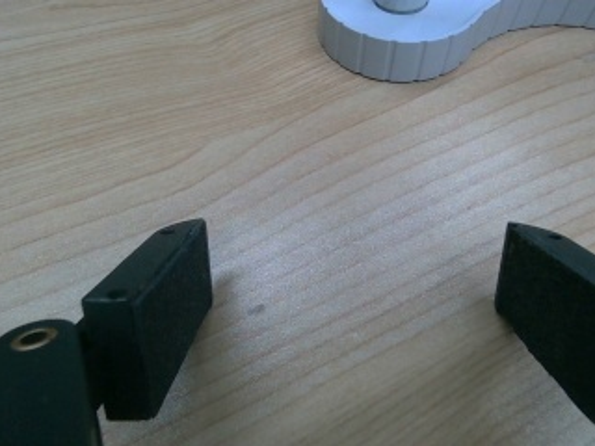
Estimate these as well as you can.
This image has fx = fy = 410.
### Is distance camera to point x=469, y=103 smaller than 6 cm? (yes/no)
no

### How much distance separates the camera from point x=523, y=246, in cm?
12.1 cm

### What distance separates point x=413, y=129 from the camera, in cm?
12.9 cm

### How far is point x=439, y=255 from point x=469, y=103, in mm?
61 mm

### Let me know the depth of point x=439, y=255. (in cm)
10.5 cm

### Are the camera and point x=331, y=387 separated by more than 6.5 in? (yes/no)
no

